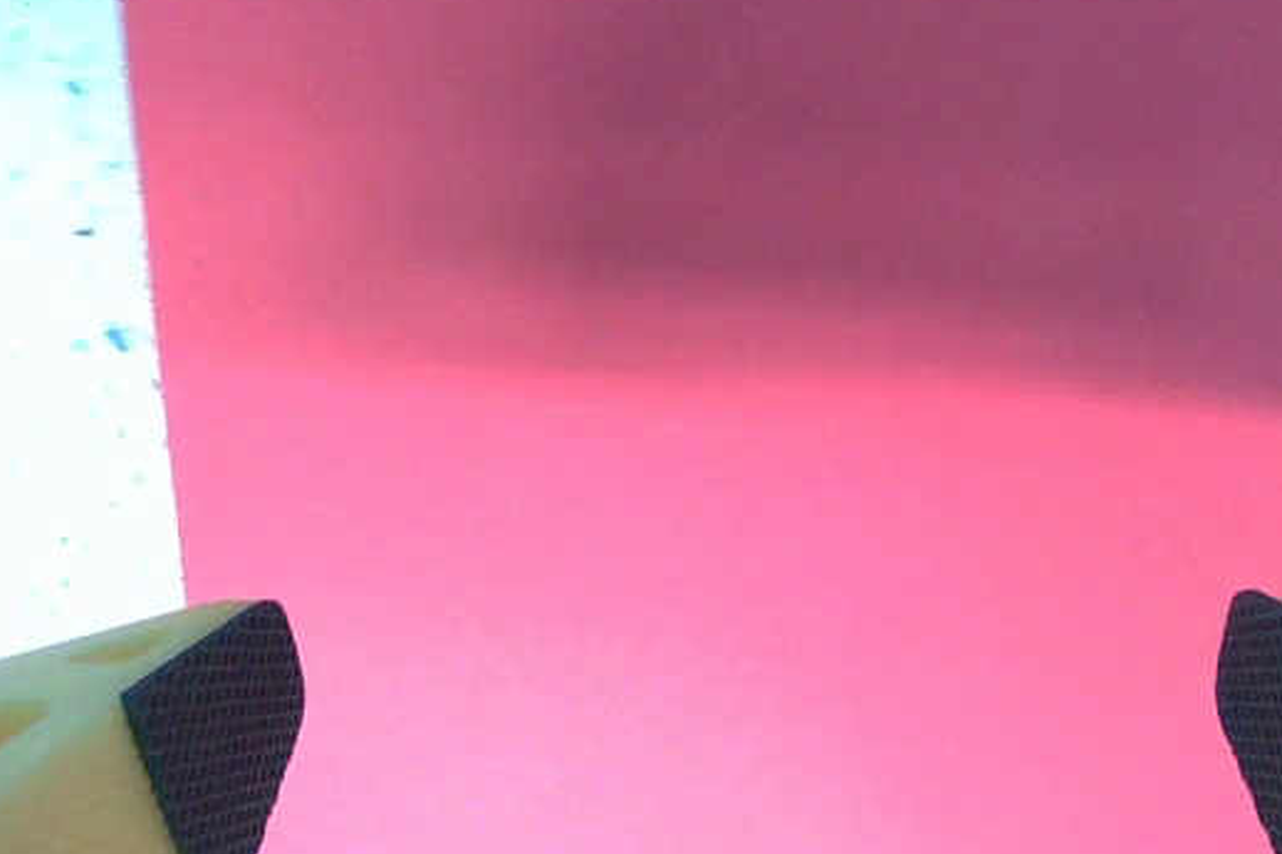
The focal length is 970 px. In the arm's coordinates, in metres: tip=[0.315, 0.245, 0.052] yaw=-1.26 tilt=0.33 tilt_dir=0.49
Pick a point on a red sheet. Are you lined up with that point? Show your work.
Red sheet: pixel (817, 431)
Where the gripper would land: (778, 486)
Error right in the picture ≈ 0.006 m
Error up in the picture ≈ 0.008 m
Picture right, in the arm's axes = (cos(yaw), sin(yaw)) = (cos(-1.26), sin(-1.26)) = (0.306, -0.952)
Picture up, in the arm's axes = (-sin(yaw), cos(yaw)) = (0.952, 0.306)
Move = error right · picture right + error up · picture up = 0.006 · (0.306, -0.952) + 0.008 · (0.952, 0.306) = (0.009, -0.003) m
Goal = tip + move = (0.315, 0.245) + (0.009, -0.003) = (0.324, 0.242) m
Length of the move = √(0.009² + (-0.003)²) = 0.009 m
Lined up (within 0.02 m)? 0.009 < 0.02, so yes
